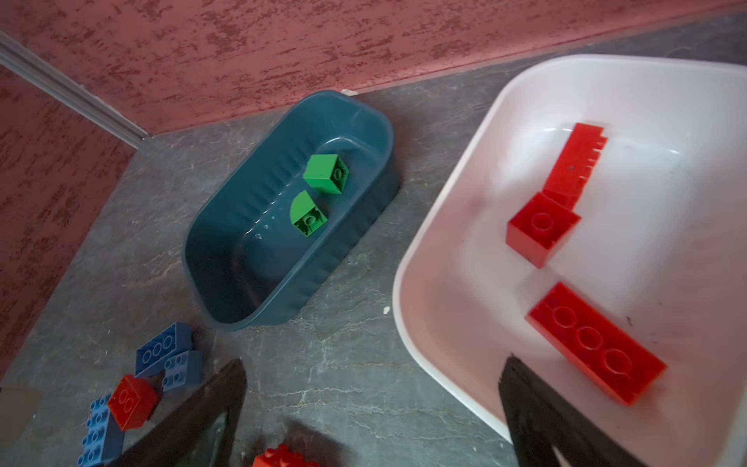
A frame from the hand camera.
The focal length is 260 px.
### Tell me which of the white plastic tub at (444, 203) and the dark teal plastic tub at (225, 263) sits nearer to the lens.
The white plastic tub is closer.

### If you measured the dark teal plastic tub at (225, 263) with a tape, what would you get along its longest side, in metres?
That's around 0.242 m.

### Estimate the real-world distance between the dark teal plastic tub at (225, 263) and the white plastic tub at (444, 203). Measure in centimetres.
Estimated: 27.1 cm.

